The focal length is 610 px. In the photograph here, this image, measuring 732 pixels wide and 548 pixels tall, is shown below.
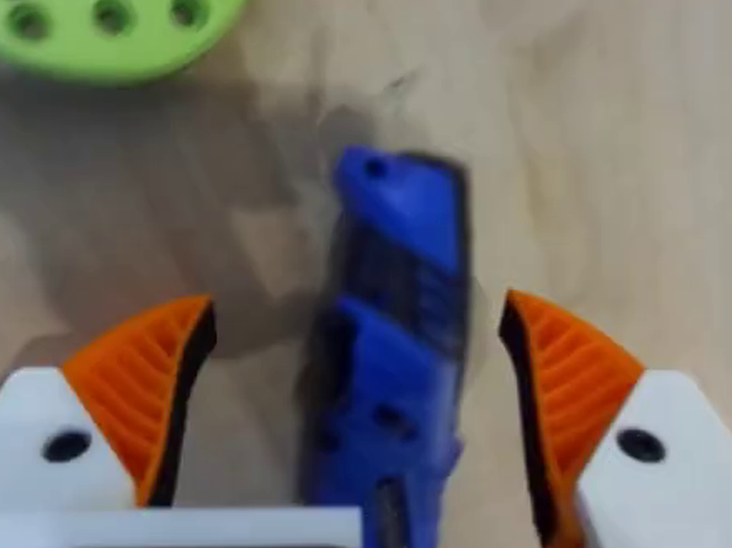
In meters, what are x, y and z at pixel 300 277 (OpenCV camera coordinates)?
(-0.024, 0.001, 0.222)

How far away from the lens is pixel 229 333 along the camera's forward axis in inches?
8.40

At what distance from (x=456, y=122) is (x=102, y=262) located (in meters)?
0.138

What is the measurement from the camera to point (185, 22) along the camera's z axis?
0.169 meters

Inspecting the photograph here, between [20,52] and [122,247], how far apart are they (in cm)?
6.3

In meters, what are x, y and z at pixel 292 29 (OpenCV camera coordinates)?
(-0.024, -0.079, 0.195)

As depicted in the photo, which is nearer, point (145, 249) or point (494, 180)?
point (145, 249)

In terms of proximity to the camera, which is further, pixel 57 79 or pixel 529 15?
pixel 529 15

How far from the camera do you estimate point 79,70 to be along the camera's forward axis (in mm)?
155

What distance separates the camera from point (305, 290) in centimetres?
22.4

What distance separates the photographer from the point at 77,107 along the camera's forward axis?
172 millimetres

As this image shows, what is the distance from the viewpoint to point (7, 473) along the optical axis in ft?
0.357

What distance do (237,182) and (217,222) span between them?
0.049 feet

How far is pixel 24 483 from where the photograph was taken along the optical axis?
10.7 cm

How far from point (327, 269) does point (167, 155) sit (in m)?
0.070

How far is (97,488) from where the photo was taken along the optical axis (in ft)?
0.354

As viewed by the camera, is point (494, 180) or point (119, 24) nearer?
point (119, 24)

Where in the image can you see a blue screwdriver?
(391, 332)
